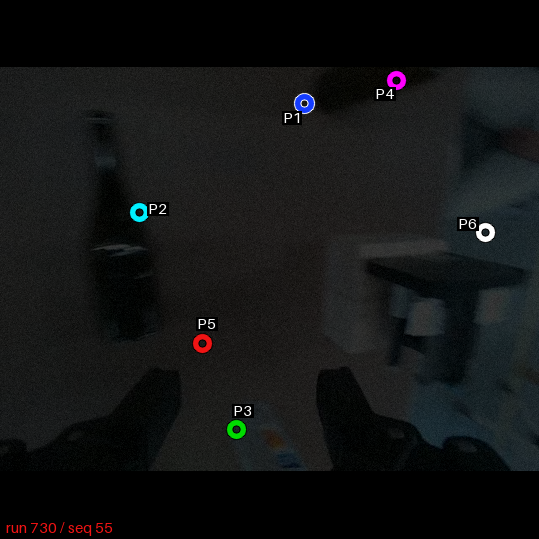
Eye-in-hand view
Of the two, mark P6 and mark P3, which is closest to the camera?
mark P3

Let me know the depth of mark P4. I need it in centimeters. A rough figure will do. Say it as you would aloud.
forty centimetres

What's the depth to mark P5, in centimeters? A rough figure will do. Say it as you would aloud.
fifty-seven centimetres

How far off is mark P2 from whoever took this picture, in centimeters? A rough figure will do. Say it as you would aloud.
forty-eight centimetres

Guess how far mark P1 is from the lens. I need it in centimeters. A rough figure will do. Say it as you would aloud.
fifty-four centimetres

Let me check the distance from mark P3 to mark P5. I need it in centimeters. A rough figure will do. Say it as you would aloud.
seventeen centimetres

